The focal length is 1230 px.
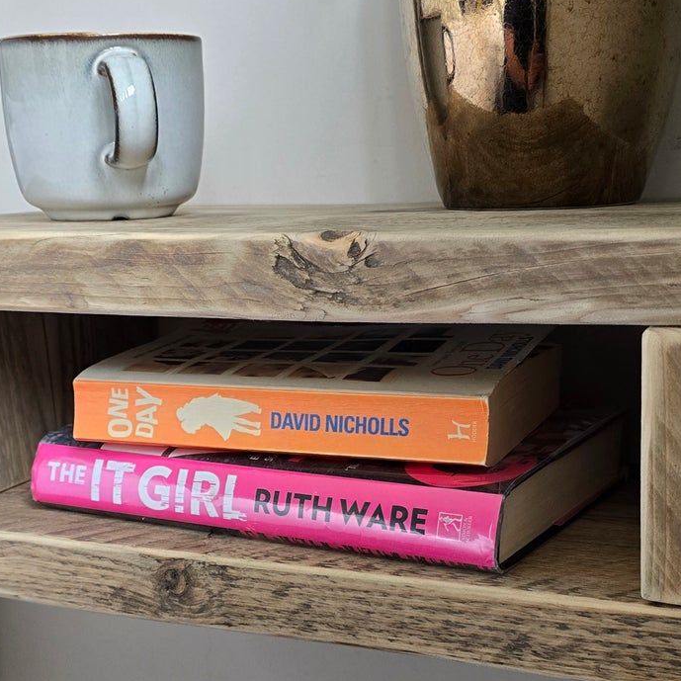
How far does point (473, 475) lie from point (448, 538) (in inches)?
1.3

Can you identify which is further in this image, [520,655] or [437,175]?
[437,175]

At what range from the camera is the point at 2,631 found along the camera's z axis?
99 cm

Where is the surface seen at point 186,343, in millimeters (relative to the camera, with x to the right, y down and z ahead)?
(-88, 2, 702)

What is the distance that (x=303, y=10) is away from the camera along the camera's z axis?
806 mm

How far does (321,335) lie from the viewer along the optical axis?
2.24ft

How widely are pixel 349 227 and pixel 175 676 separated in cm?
50

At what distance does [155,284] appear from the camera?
55 centimetres

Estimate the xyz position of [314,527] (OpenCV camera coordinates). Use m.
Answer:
(-0.01, 0.09, 0.56)

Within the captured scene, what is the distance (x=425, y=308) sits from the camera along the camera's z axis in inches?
20.0

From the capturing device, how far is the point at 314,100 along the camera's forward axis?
31.9 inches

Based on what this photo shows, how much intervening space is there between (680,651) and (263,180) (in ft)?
1.50

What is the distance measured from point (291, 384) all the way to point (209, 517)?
76 millimetres

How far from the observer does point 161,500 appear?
1.98 ft

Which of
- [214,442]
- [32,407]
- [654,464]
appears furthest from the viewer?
[32,407]

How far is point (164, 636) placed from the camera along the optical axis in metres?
0.92

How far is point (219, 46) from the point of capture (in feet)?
2.73

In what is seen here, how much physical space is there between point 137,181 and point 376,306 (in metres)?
0.18

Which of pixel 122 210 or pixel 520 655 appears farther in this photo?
pixel 122 210

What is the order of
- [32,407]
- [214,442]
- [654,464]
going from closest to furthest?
[654,464] < [214,442] < [32,407]

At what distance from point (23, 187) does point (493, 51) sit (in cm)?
25

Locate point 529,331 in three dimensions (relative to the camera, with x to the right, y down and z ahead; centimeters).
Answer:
(10, 0, 67)

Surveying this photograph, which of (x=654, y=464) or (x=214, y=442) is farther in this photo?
(x=214, y=442)
